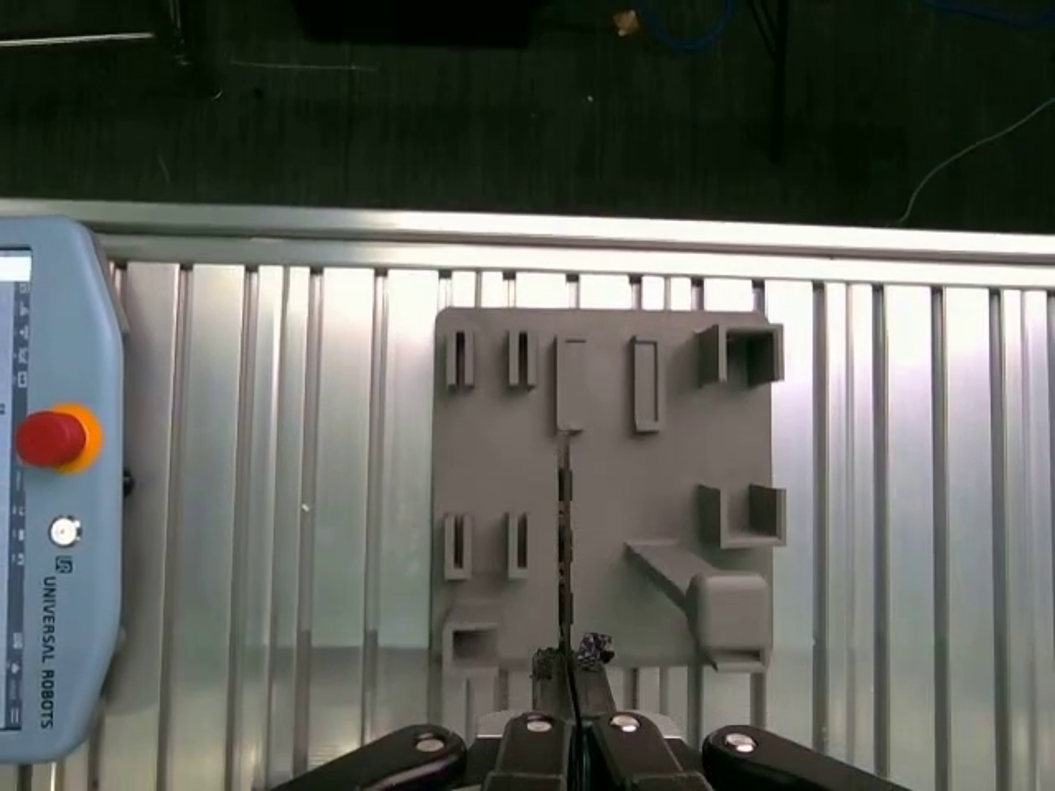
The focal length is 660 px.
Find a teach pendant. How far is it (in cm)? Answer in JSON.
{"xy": [48, 495], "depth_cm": 34.7}
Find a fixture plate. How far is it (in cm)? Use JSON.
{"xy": [661, 495], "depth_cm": 39.8}
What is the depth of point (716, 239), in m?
0.414
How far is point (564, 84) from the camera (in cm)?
125.5
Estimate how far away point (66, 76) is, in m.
1.206
